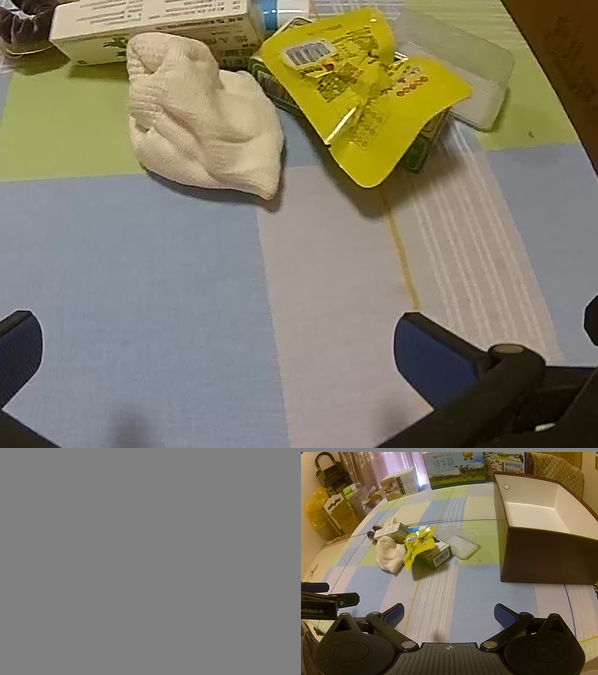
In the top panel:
* **the white cloth at <205, 116> grip opening:** 82 mm
* **the white cloth at <205, 116> distance from lens:** 257 mm
* **the long white carton at <154, 15> depth:** 296 mm
